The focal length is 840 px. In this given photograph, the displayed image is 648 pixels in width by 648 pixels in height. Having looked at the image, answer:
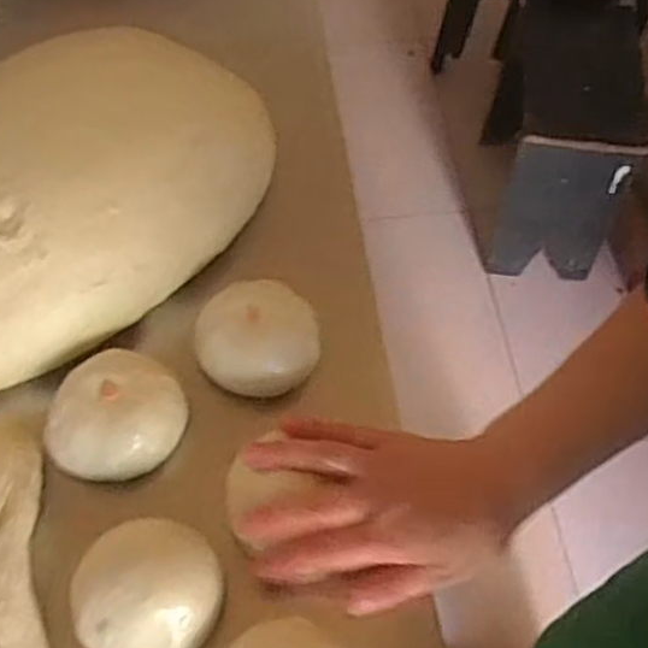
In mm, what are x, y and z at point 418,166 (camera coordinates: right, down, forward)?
(203, -336, 1759)

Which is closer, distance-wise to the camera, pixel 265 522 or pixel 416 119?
pixel 265 522

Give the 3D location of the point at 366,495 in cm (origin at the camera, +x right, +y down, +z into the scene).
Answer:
(2.5, 9.7, 49.2)

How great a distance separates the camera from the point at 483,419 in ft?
4.96

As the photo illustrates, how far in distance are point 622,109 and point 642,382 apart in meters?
1.36

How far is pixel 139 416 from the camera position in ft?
1.75

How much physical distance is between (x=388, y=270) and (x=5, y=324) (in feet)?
3.33

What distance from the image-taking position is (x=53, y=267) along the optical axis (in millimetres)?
540

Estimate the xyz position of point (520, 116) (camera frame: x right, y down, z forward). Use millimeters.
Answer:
(403, -424, 1666)

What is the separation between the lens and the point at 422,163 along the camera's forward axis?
5.768ft

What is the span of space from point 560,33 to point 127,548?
133.0cm

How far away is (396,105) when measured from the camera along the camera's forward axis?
1737 mm

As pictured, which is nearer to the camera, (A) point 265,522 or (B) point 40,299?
(A) point 265,522

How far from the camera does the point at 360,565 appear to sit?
1.596 ft

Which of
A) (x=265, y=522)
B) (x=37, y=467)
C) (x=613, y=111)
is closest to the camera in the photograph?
(x=265, y=522)

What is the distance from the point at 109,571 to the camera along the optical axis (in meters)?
0.48

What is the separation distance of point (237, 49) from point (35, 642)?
61.2 cm

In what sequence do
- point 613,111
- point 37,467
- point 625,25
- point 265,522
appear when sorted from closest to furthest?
point 265,522 → point 37,467 → point 625,25 → point 613,111

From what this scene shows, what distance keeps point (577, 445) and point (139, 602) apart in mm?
257

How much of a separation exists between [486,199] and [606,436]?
955 millimetres

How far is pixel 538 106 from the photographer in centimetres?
165.1

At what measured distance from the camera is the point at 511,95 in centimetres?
161.4

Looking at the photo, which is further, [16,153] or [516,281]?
[516,281]
